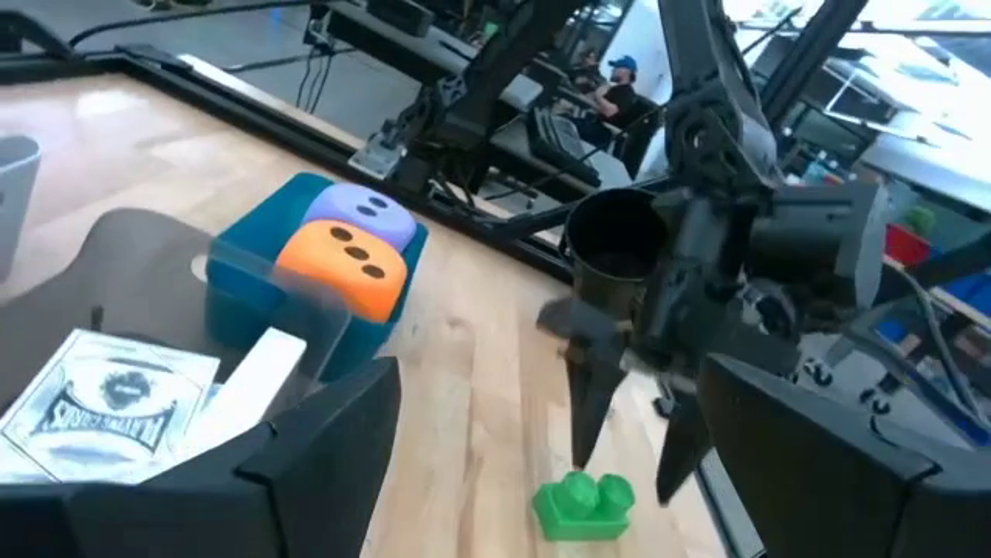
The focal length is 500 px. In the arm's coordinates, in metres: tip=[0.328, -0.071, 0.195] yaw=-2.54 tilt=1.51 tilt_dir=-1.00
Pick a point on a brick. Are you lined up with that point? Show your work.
Brick: at (584, 504)
Going straight down, the gripper lands: below the image
Offset right in the image: about 0.134 m
Offset up in the image: about 0.148 m
Image right, in the arm's axes = (cos(yaw), sin(yaw)) = (cos(-2.54), sin(-2.54)) = (-0.824, -0.566)
Image up, in the arm's axes = (-sin(yaw), cos(yaw)) = (0.566, -0.824)
Move = offset right * image right + offset up * image up = 0.134 * (-0.824, -0.566) + 0.148 * (0.566, -0.824) = (-0.027, -0.198) m
New position = tip + move = (0.328, -0.071) + (-0.027, -0.198) = (0.301, -0.269) m
Distance to move = sqrt((-0.027)^2 + (-0.198)^2) = 0.200 m
Lined up (within 0.02 m)? 0.200 >= 0.02, so no
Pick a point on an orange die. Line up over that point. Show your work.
Orange die: at (344, 265)
Going straight down, the gripper lands: below the image
Offset right in the image: about -0.071 m
Offset up in the image: about 0.210 m
Image right, in the arm's axes = (cos(yaw), sin(yaw)) = (cos(-2.54), sin(-2.54)) = (-0.824, -0.566)
Image up, in the arm's axes = (-sin(yaw), cos(yaw)) = (0.566, -0.824)
Move = offset right * image right + offset up * image up = -0.071 * (-0.824, -0.566) + 0.210 * (0.566, -0.824) = (0.177, -0.133) m
New position = tip + move = (0.328, -0.071) + (0.177, -0.133) = (0.505, -0.204) m
Distance to move = sqrt(0.177^2 + (-0.133)^2) = 0.221 m
Already lined up (within 0.02 m)? 0.221 >= 0.02, so no
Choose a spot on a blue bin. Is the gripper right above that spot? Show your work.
Blue bin: at (246, 272)
Going straight down, the gripper lands: below the image
Offset right in the image: about -0.116 m
Offset up in the image: about 0.175 m
Image right, in the arm's axes = (cos(yaw), sin(yaw)) = (cos(-2.54), sin(-2.54)) = (-0.824, -0.566)
Image up, in the arm's axes = (-sin(yaw), cos(yaw)) = (0.566, -0.824)
Move = offset right * image right + offset up * image up = -0.116 * (-0.824, -0.566) + 0.175 * (0.566, -0.824) = (0.195, -0.079) m
New position = tip + move = (0.328, -0.071) + (0.195, -0.079) = (0.523, -0.150) m
Distance to move = sqrt(0.195^2 + (-0.079)^2) = 0.210 m
Lined up (within 0.02 m)? 0.210 >= 0.02, so no
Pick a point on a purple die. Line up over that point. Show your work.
Purple die: at (369, 210)
Going straight down, the gripper lands: below the image
Offset right in the image: about -0.082 m
Offset up in the image: about 0.308 m
Image right, in the arm's axes = (cos(yaw), sin(yaw)) = (cos(-2.54), sin(-2.54)) = (-0.824, -0.566)
Image up, in the arm's axes = (-sin(yaw), cos(yaw)) = (0.566, -0.824)
Move = offset right * image right + offset up * image up = -0.082 * (-0.824, -0.566) + 0.308 * (0.566, -0.824) = (0.242, -0.207) m
New position = tip + move = (0.328, -0.071) + (0.242, -0.207) = (0.570, -0.278) m
Distance to move = sqrt(0.242^2 + (-0.207)^2) = 0.318 m
Already lined up (within 0.02 m)? 0.318 >= 0.02, so no
